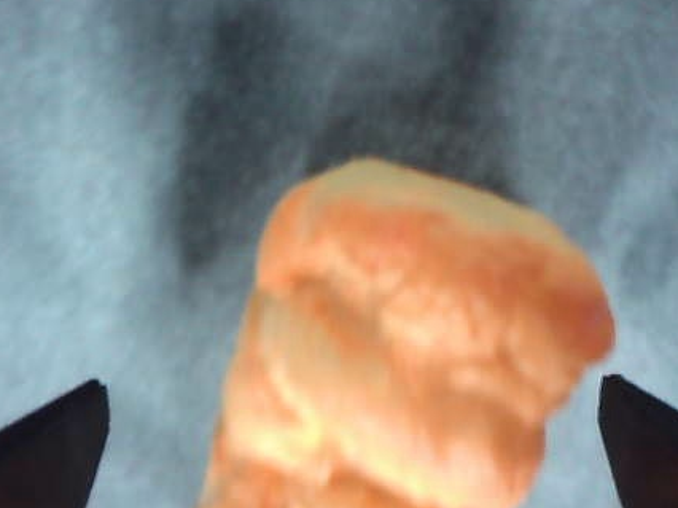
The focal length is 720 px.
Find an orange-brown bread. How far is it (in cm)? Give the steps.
Pixel: (405, 376)
Endpoints: (226, 374), (542, 454)
Apparent span = sqrt((542 - 226)**2 + (454 - 374)**2) = 326 px
True span ~ 5.2 cm
Depth = focal length * true span / apparent span = 720 * 5.2 / 326 = 11.5 cm
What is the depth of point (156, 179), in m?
0.137
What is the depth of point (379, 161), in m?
0.134
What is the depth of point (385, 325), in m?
0.105
